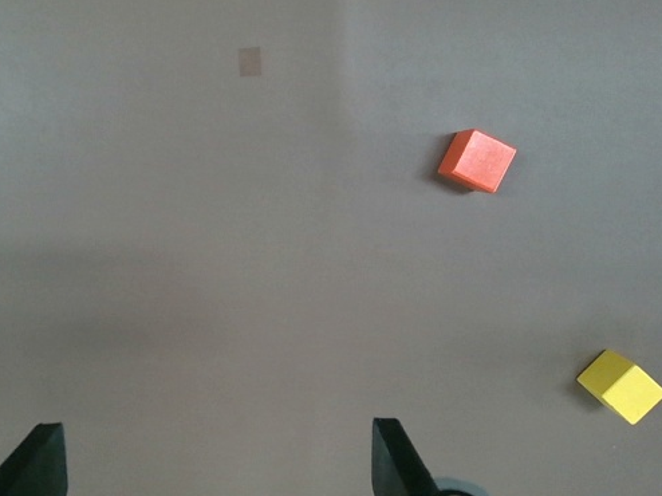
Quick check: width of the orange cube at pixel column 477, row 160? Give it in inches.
The orange cube at pixel column 477, row 160: about 2.5 inches.
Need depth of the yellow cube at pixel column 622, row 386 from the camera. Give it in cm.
54.6 centimetres, roughly.
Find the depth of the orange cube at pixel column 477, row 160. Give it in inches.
It's 20.4 inches away.
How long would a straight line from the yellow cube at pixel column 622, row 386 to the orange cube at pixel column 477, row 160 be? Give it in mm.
Around 291 millimetres.
